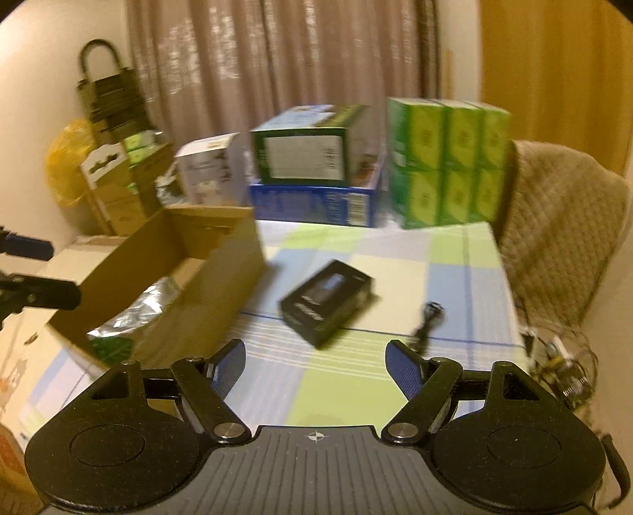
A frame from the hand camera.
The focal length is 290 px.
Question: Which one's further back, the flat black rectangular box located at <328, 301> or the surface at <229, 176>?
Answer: Comparing the flat black rectangular box located at <328, 301> with the surface at <229, 176>, the object at greater depth is the surface at <229, 176>.

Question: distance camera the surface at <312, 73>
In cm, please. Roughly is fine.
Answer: From where the picture was taken, the surface at <312, 73> is about 127 centimetres away.

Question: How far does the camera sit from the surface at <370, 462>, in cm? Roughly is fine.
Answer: Relative to the camera, the surface at <370, 462> sits at a depth of 5 centimetres.

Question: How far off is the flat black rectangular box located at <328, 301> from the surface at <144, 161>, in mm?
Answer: Straight-line distance, the surface at <144, 161> to the flat black rectangular box located at <328, 301>: 1223 millimetres.

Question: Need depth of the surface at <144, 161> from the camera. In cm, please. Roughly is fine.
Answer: In camera coordinates, the surface at <144, 161> has a depth of 113 centimetres.

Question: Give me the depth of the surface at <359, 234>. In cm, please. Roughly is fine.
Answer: From where the picture was taken, the surface at <359, 234> is about 60 centimetres away.

